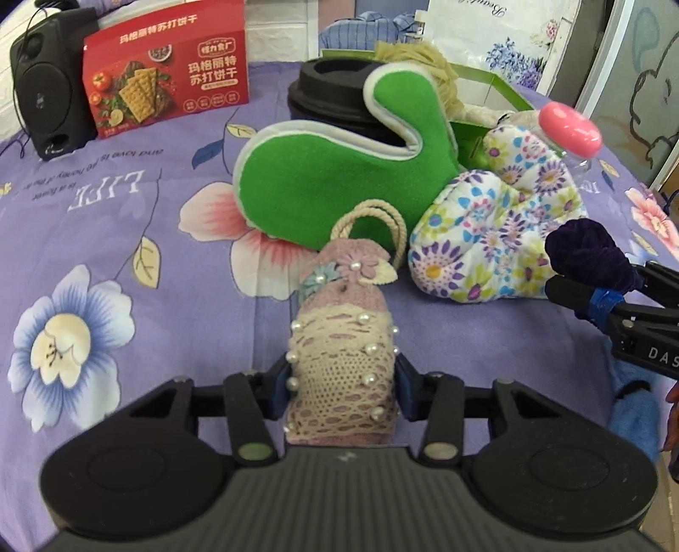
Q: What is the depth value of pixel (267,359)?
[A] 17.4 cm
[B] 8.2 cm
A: A
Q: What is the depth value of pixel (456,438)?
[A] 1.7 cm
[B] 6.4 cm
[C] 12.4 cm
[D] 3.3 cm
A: B
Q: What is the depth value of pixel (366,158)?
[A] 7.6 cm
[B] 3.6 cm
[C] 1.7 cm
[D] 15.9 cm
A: D
